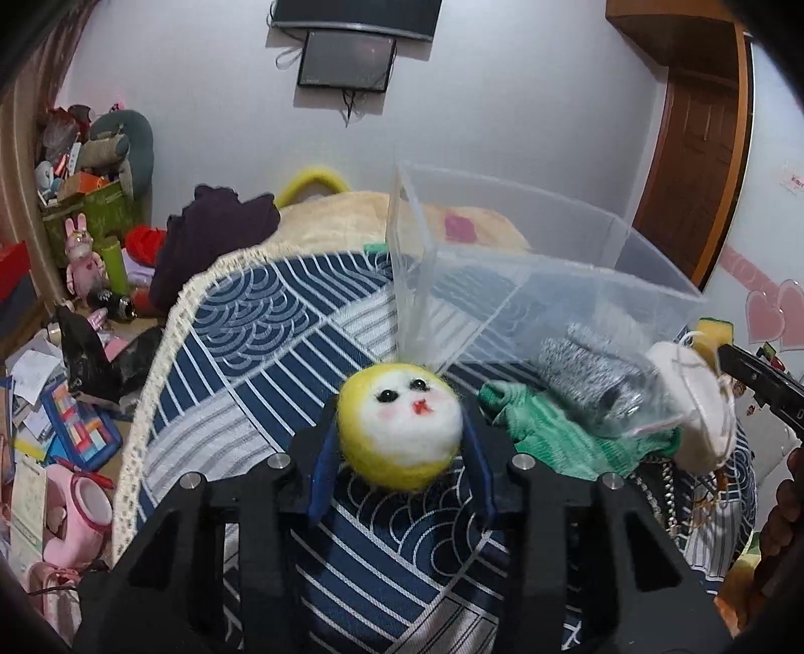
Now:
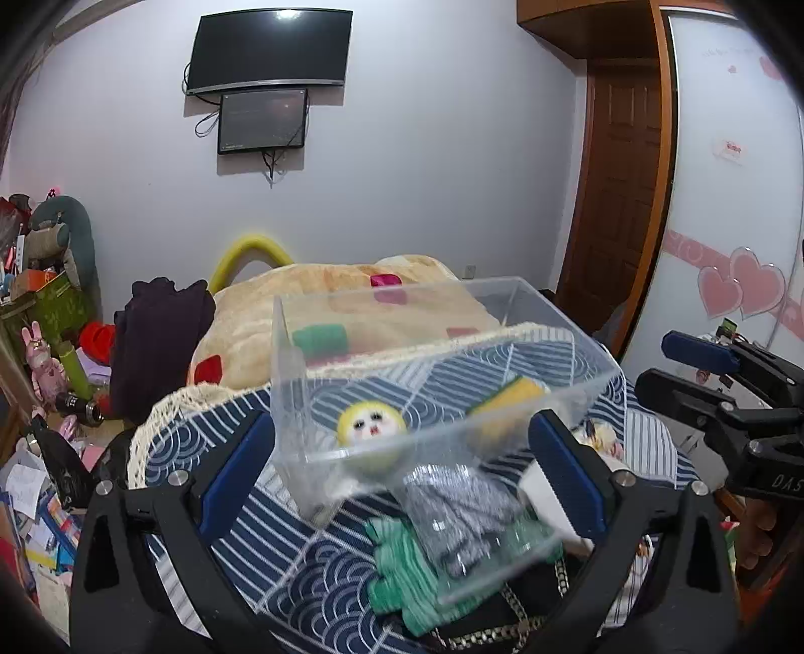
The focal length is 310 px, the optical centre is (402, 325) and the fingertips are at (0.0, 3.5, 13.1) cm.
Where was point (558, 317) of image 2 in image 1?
[649, 251]
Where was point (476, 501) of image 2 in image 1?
[621, 354]
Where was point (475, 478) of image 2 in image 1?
[611, 339]
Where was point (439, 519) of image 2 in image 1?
[591, 363]
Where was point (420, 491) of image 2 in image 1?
[558, 341]
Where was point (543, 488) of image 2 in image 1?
[670, 363]
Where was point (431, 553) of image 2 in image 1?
[586, 398]
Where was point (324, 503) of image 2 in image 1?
[428, 363]
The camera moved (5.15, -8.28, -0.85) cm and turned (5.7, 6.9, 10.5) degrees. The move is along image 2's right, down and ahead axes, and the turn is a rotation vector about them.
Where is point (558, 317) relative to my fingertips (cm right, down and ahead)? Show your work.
Same point in image 1: (649, 251)
Lens distortion: too large to triangulate
Estimated depth ~ 26.8 cm
Right of the camera ~ 14.8 cm
Down from the camera ~ -0.7 cm
Offset = (right, down, depth) - fingertips = (14.8, -0.7, 26.8) - (0.0, 3.5, 13.1) = (14.8, -4.2, 13.7) cm
Is that point where the fingertips would close? no
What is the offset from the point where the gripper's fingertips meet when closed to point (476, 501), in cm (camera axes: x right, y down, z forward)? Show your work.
Same point in image 1: (621, 354)
Lens distortion: too large to triangulate
Estimated depth ~ 13.9 cm
Right of the camera ~ 3.8 cm
Down from the camera ~ 9.2 cm
Offset = (right, down, depth) - fingertips = (3.8, 9.2, 13.9) - (0.0, 3.5, 13.1) = (3.8, 5.7, 0.8) cm
Is that point where the fingertips would close? no
